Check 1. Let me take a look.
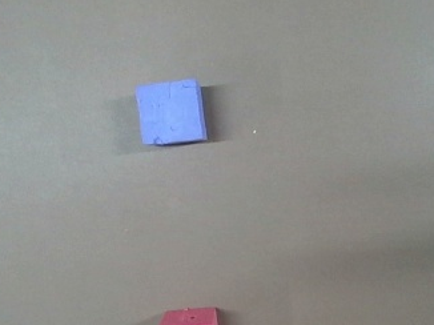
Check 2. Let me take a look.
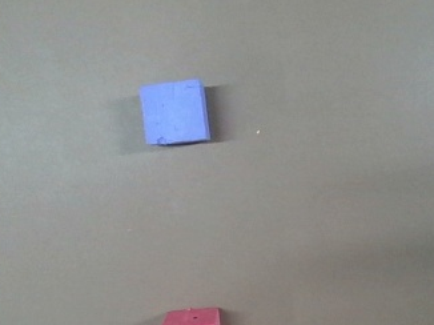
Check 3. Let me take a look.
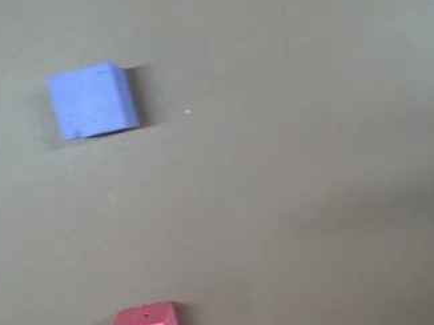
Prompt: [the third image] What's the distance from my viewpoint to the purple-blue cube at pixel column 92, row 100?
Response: The purple-blue cube at pixel column 92, row 100 sits about 469mm away.

